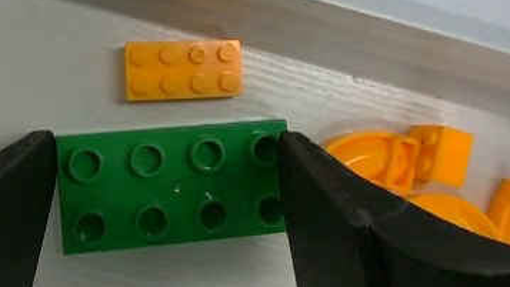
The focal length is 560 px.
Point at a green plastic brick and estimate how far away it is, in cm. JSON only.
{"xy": [187, 183], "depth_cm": 14.7}
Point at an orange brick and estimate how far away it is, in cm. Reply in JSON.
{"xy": [200, 69], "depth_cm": 15.3}
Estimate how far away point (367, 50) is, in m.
0.167
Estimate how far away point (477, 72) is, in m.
0.161
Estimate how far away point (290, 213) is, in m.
0.137
